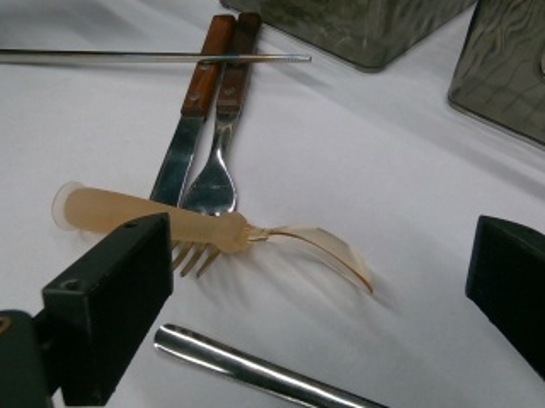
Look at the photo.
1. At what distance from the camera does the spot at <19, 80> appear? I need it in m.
0.240
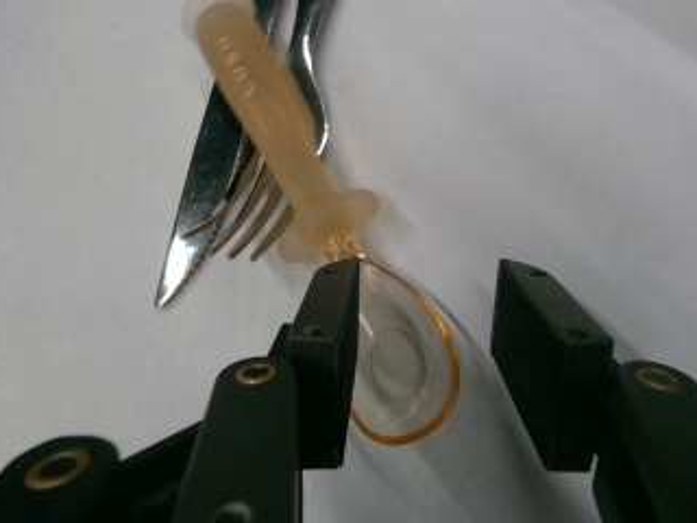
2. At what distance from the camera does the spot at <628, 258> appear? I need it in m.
0.107
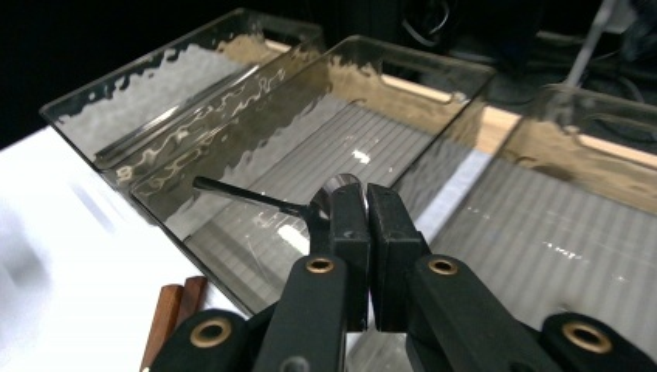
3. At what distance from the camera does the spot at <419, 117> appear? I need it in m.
0.349
